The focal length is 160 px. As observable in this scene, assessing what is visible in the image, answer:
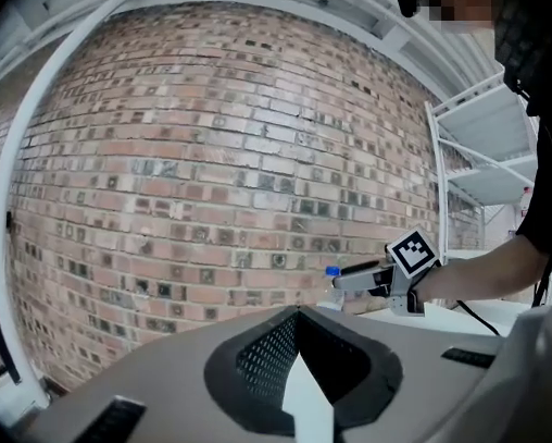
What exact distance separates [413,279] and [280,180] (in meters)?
0.457

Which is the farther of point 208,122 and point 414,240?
point 208,122

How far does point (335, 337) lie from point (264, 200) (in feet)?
1.573

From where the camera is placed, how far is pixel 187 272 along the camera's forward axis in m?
0.475

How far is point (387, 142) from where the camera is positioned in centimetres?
63.7

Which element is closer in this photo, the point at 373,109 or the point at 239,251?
the point at 239,251

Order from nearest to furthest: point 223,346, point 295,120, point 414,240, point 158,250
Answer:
point 223,346, point 414,240, point 158,250, point 295,120

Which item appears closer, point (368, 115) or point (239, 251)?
point (239, 251)

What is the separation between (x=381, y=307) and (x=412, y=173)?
27.08 inches

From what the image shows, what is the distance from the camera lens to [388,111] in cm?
65.6

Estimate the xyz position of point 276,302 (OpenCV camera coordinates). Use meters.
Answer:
(-0.003, 0.265, 0.515)

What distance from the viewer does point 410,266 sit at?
0.206 metres

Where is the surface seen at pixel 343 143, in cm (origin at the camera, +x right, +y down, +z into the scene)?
(26.9, -32.1, 59.0)

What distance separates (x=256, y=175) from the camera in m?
0.525

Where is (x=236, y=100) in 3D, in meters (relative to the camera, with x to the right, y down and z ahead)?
(-0.158, -0.439, 0.523)

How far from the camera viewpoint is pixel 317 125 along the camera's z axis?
573 millimetres

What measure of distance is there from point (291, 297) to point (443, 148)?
1.404 m

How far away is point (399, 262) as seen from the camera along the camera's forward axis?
8.54 inches

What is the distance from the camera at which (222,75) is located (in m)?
0.516

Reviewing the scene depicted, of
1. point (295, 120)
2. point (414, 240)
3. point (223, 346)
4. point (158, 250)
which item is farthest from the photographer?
point (295, 120)

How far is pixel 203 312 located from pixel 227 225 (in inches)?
11.34

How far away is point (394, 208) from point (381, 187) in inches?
4.65

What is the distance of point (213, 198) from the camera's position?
0.499 meters
